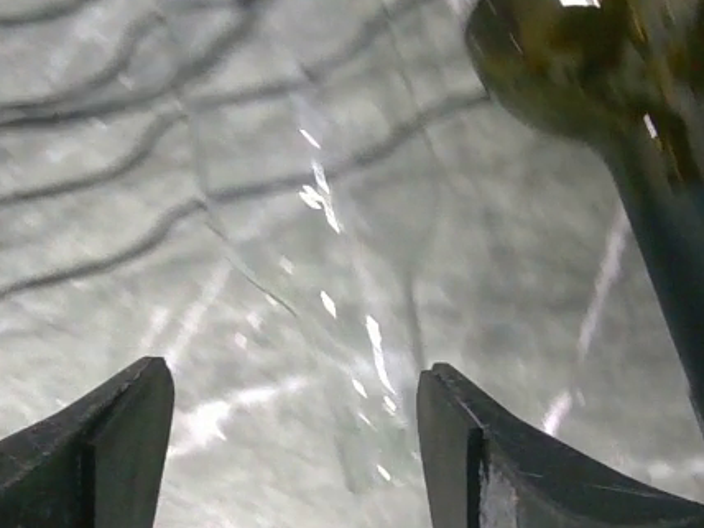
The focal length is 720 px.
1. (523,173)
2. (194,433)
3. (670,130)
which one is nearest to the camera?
(670,130)

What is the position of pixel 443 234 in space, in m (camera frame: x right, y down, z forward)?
(0.030, -0.010, 0.239)

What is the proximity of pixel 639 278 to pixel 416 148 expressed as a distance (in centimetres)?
8.2

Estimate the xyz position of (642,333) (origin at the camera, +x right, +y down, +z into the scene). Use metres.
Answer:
(0.086, 0.021, 0.214)

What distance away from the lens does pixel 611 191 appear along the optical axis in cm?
22.2

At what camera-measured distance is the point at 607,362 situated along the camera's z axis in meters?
0.217

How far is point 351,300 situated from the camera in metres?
0.247

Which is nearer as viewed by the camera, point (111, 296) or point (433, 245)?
point (433, 245)

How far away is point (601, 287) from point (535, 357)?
0.096 feet

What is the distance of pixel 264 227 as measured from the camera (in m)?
0.262

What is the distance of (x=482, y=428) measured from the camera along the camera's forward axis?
0.338 ft

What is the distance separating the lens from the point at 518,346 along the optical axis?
0.741 feet

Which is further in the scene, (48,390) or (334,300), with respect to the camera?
(48,390)

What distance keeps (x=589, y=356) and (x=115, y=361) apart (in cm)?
17.6

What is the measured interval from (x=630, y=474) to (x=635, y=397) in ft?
0.074

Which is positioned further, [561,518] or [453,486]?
[453,486]

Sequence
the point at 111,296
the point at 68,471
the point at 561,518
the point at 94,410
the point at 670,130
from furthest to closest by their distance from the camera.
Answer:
the point at 111,296 > the point at 670,130 > the point at 94,410 > the point at 68,471 > the point at 561,518

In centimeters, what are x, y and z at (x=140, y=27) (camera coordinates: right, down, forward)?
(-8.7, -9.7, 29.3)

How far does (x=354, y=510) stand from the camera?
0.778ft

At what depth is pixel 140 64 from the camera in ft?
0.954

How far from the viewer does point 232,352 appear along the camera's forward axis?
0.260 meters

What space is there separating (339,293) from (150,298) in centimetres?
7.9
